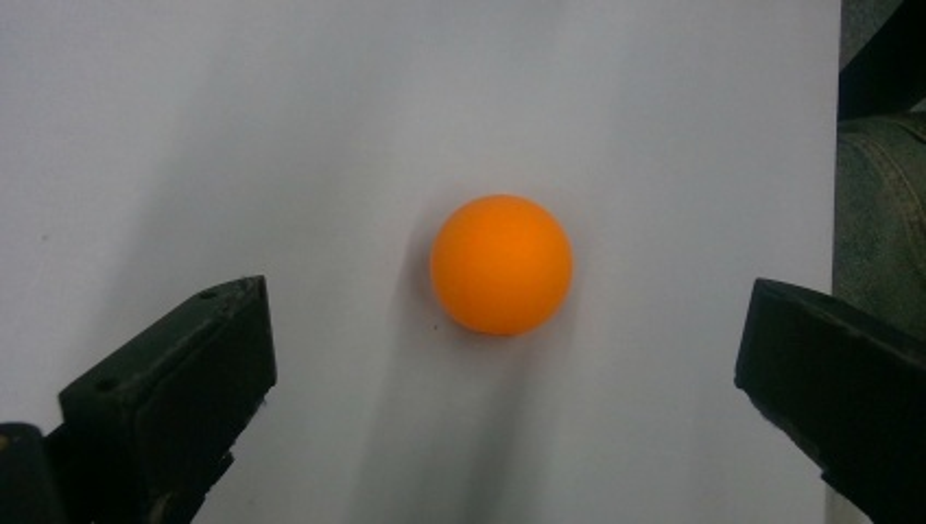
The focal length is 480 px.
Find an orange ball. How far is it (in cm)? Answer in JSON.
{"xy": [499, 252], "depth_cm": 12.2}
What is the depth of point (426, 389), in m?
0.150
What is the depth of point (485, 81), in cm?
17.5
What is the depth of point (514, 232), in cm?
12.3
